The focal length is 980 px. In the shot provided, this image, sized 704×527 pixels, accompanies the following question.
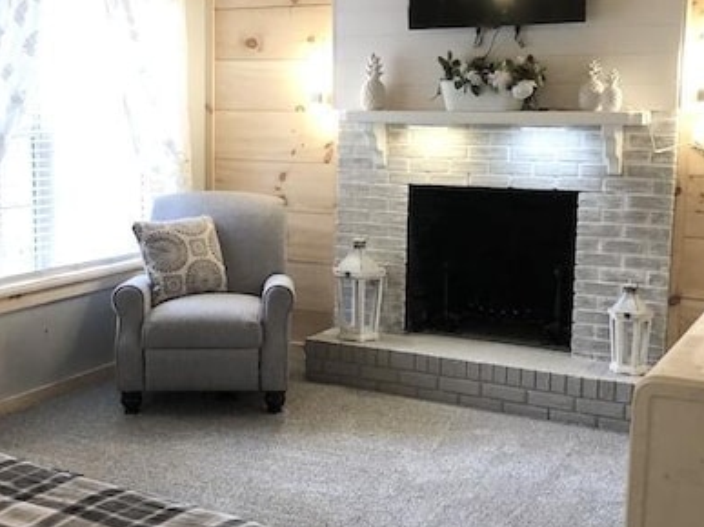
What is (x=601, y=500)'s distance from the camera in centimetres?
350

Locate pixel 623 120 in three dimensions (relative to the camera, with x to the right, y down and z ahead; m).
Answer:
(1.17, -0.61, 4.23)

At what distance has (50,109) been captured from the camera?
15.1ft

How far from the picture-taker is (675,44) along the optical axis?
167 inches

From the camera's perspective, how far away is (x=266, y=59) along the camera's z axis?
5356 millimetres

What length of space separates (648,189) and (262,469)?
212cm

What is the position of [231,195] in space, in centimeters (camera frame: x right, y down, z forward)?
(-61, -35, 496)

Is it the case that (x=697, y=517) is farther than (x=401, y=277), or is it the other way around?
(x=401, y=277)

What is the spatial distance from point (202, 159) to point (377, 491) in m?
2.66

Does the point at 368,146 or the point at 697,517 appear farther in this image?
the point at 368,146

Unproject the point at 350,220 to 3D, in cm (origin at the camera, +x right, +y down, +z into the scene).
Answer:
(-1, -23, 516)

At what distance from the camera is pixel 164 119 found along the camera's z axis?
5.18 meters

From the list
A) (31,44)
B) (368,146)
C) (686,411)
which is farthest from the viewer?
(368,146)

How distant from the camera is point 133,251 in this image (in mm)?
5199

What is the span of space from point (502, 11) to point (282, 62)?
1357 millimetres

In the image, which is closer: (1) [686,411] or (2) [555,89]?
(1) [686,411]

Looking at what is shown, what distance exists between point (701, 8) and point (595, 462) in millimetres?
2014

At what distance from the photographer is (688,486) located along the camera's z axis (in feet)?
6.69

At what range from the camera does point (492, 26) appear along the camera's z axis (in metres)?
4.53

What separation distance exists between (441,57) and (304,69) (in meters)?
0.86

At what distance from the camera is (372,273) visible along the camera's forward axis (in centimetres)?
491

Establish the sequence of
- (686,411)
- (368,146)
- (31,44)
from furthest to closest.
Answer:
(368,146)
(31,44)
(686,411)

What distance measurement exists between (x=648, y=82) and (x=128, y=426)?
8.94ft
